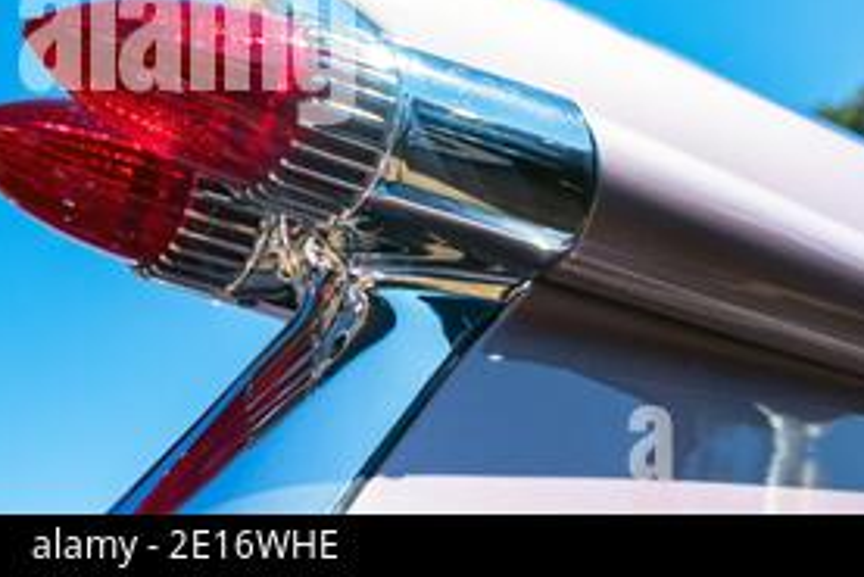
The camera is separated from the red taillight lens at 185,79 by 898mm.
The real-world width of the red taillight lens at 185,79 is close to 64mm.
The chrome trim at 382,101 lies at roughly 918mm from the camera.
